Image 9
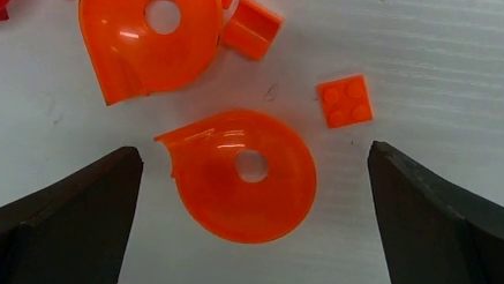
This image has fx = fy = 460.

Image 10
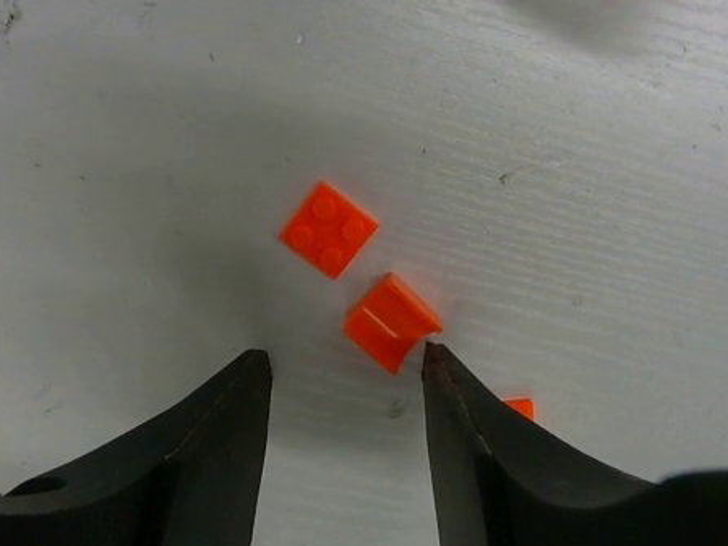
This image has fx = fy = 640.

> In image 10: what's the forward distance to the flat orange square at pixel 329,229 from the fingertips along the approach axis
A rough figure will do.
2 centimetres
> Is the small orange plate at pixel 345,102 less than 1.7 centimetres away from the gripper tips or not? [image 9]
No
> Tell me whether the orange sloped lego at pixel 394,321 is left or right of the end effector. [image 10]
Right
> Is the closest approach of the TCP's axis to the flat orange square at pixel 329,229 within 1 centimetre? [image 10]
No
